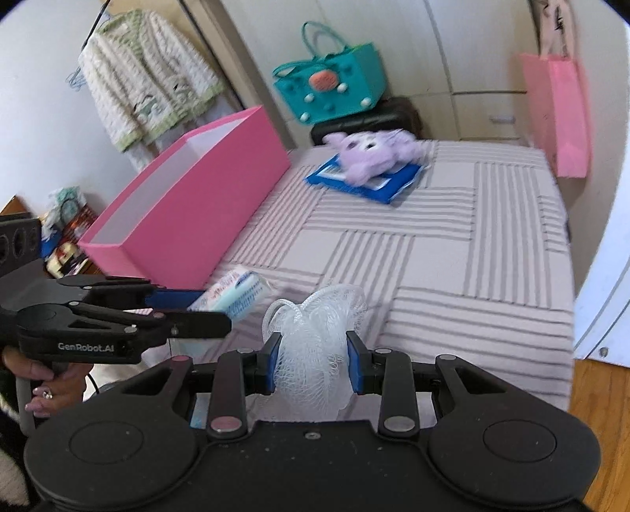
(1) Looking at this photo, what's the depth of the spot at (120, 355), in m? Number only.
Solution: 0.126
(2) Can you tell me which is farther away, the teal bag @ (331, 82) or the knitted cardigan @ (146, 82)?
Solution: knitted cardigan
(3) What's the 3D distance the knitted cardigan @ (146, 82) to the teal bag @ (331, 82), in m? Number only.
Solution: 0.790
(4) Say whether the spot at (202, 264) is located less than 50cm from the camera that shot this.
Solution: yes
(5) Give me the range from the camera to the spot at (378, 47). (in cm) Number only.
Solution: 75.6
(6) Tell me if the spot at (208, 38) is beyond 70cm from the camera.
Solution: yes
